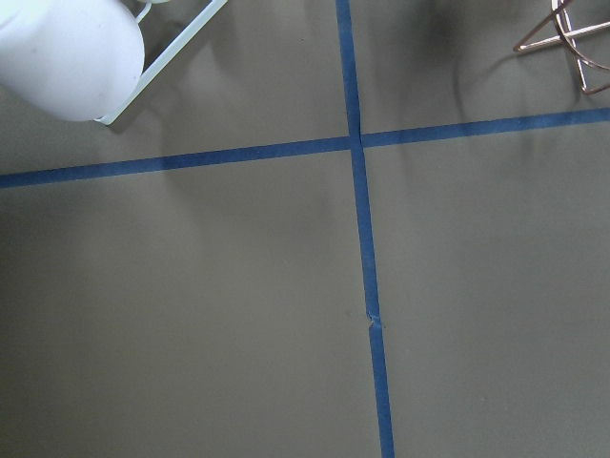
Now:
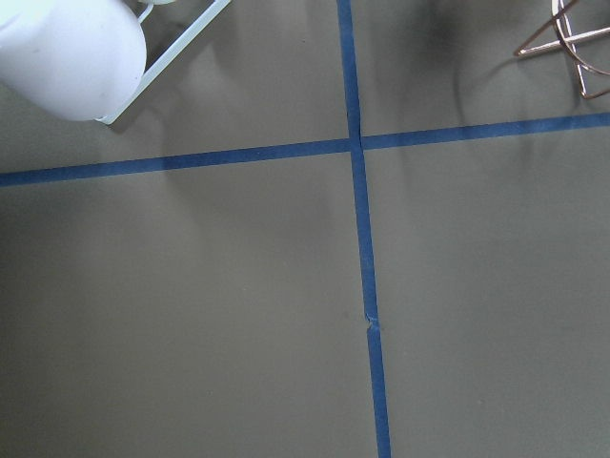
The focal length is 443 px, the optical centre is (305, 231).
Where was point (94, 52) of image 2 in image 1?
[92, 51]
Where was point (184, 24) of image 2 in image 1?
[183, 23]
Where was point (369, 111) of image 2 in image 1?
[369, 108]
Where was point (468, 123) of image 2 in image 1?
[468, 119]
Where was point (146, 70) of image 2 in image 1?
[144, 69]
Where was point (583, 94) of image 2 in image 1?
[584, 89]
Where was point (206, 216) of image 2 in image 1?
[206, 215]
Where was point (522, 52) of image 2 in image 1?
[522, 47]
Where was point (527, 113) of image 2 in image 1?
[527, 108]
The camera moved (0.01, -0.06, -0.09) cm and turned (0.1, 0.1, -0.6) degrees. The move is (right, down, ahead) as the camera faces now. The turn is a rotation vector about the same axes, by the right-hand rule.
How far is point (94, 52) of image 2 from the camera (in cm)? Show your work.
Same point in image 1: (92, 51)
Lens distortion: small
With the camera's turn undone = (92, 51) rotated by (-0.1, -0.1, 0.6) degrees = (93, 50)
Parallax in y = 50 - 52 = -2 px, too small to triangulate
Depth: about 20.9 cm
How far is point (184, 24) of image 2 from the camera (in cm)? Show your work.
Same point in image 1: (183, 23)
Lens distortion: small
With the camera's turn undone = (183, 23) rotated by (-0.1, -0.1, 0.6) degrees = (184, 23)
Parallax in y = 23 - 24 = -1 px, too small to triangulate
Depth: about 32.9 cm
